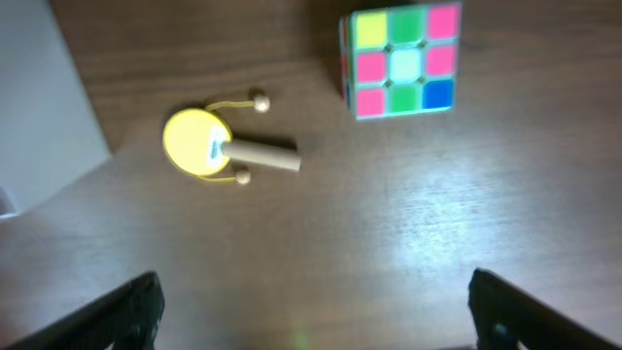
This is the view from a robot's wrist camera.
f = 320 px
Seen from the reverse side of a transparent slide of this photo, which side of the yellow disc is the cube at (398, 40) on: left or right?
left
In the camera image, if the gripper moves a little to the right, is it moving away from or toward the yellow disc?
away from
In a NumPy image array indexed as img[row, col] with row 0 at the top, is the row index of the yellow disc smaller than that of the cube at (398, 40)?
no
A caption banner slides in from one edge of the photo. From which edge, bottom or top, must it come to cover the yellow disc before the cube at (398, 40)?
bottom
